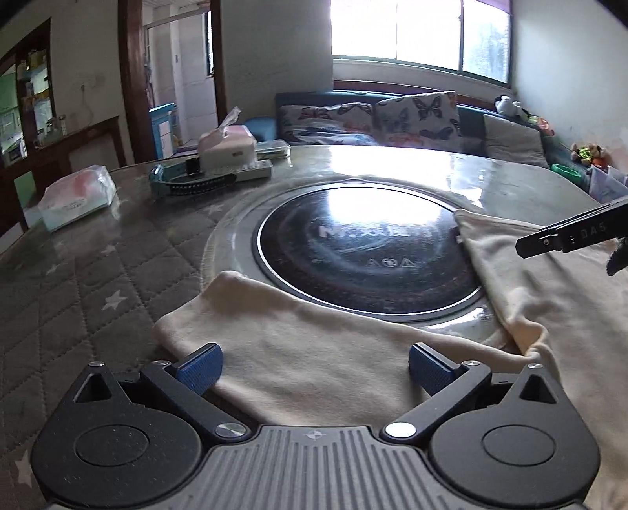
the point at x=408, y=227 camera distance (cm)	28
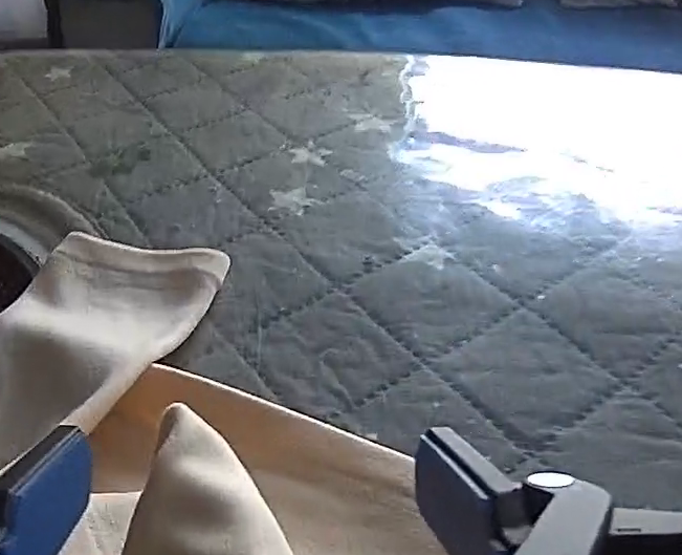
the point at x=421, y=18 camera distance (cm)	148
